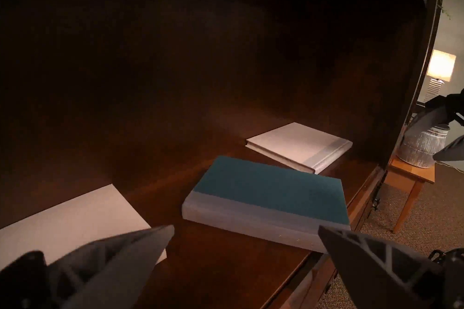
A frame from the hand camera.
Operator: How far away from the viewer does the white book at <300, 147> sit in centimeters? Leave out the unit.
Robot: 55.7
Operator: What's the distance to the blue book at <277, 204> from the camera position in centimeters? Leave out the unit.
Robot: 33.8
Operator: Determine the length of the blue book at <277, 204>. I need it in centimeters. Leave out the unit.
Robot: 23.9
